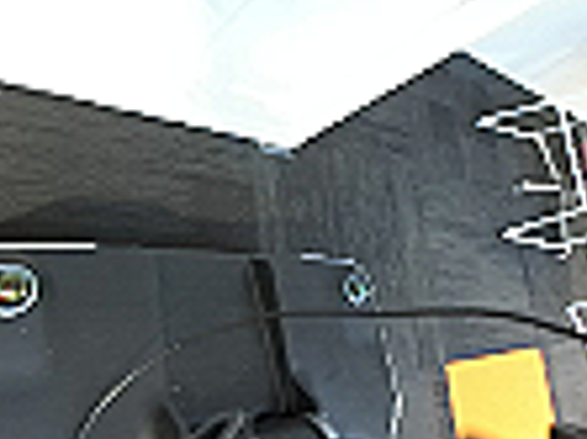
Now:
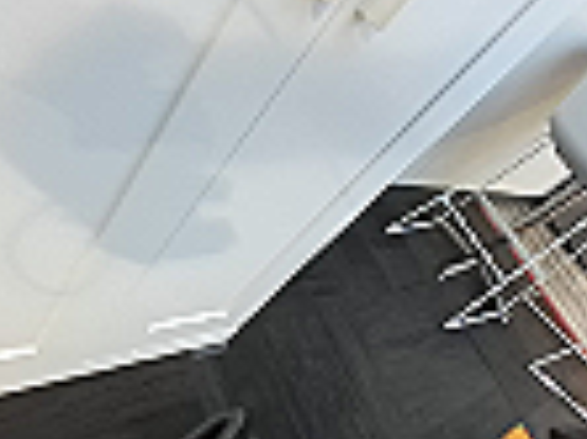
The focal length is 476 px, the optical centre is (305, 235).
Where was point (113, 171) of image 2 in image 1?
out of view
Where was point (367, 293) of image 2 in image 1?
[439, 169]
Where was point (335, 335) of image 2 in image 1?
[395, 192]
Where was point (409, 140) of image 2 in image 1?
out of view
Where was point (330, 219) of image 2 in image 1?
[452, 26]
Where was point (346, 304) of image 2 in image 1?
[415, 169]
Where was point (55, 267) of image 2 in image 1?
out of view
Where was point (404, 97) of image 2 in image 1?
out of view
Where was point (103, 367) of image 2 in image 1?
[174, 117]
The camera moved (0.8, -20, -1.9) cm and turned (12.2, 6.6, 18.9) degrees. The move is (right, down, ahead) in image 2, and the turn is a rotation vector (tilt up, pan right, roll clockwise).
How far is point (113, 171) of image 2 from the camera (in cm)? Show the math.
Same point in image 1: out of view, so can't triangulate
Depth: about 54.1 cm
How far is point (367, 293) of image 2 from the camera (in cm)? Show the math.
Same point in image 1: (439, 169)
Lens distortion: small
Without the rotation = (439, 169) rotated by (-12.2, -6.6, -18.9) degrees = (370, 240)
Shift in y = 240 - 293 = -53 px
Pixels from centre = 240 - 235 = 5 px
Depth = (focal length * move down - pixels from centre * move ahead) / shift = (476 * (-20) - 5 * (-1.9)) / (-53) = (-9520 - (-9.5)) / (-53) = -9510.5 / (-53) = 179.4 cm
